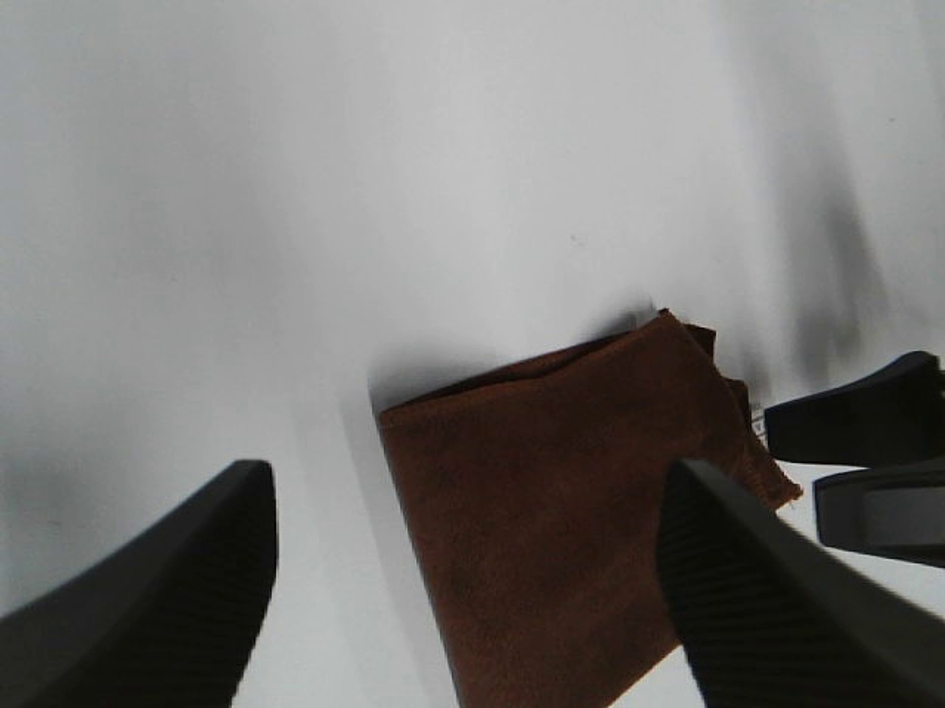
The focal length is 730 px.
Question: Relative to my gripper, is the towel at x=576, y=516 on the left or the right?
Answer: right

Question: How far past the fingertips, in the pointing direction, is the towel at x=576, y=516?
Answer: around 152 millimetres

